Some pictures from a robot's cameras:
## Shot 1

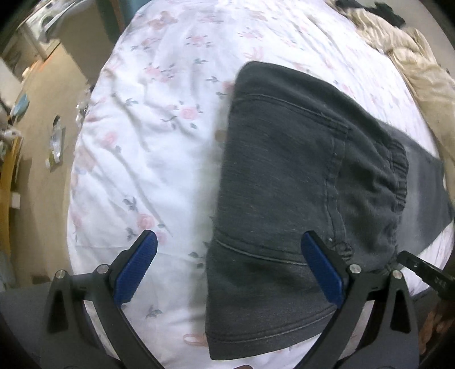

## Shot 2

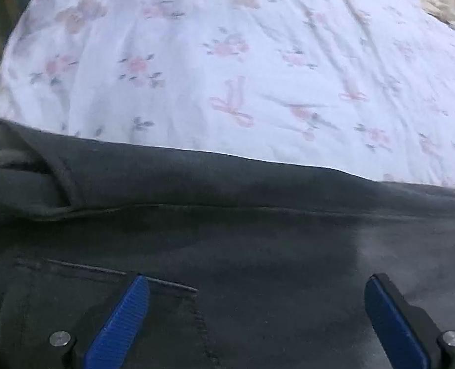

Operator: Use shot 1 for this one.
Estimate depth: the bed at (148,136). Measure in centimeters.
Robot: 17.2 centimeters
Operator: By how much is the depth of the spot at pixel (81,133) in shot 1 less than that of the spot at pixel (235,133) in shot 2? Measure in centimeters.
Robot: 13.6 centimeters
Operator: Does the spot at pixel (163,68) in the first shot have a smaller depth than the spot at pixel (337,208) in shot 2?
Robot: yes
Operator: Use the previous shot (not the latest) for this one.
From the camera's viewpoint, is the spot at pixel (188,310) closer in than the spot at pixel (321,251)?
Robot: no
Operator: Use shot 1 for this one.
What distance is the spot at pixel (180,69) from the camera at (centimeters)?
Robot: 20.3 centimeters
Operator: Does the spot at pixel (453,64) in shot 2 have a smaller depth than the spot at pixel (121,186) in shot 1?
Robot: no
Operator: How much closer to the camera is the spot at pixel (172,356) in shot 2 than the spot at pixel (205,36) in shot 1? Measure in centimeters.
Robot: 3.0 centimeters
